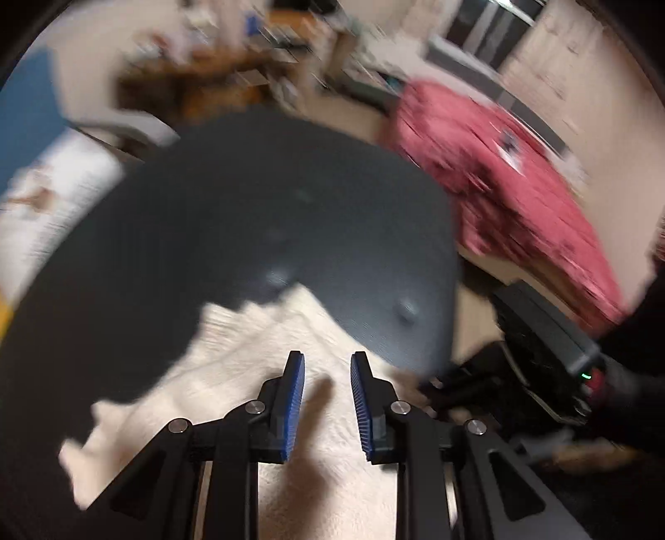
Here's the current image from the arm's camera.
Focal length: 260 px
measured distance the surface at (281,98) to the surface at (345,96): 111.1 cm
far object the surface at (345,96) vs the surface at (281,98): the surface at (345,96)
the surface at (440,162) distance to camera: 69.4 cm
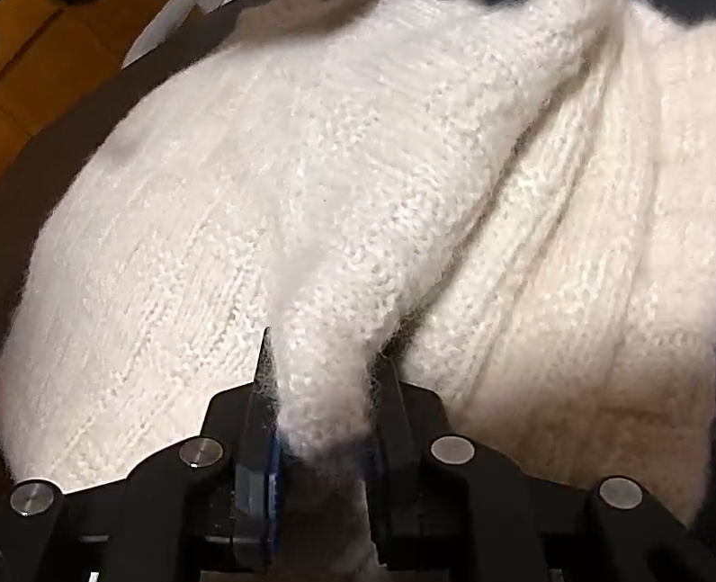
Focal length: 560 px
measured distance the surface at (192,34) to the surface at (151,510): 67.1 cm
far object the surface at (94,545) vs the surface at (139,77): the surface at (139,77)
the surface at (174,472) distance to camera: 7.6 cm
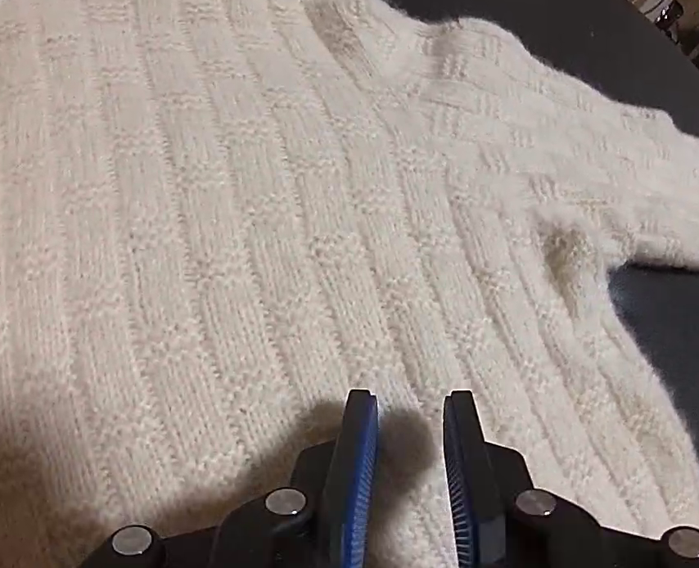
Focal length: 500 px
measured distance the surface at (275,345) to the surface at (593,306): 11.8 cm
far object the surface at (683,12) vs the surface at (593,306): the surface at (683,12)
the surface at (257,28) distance to camera: 19.6 cm
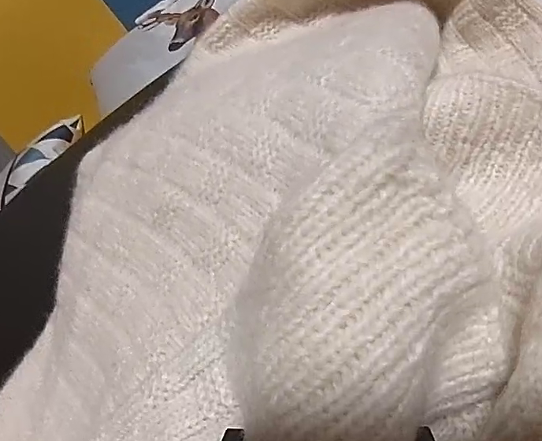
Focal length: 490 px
measured distance the surface at (430,282) to the surface at (384,429): 3.6 cm
far object the surface at (28,151) vs the surface at (447,262): the surface at (28,151)
the surface at (290,226) distance to camera: 12.1 cm
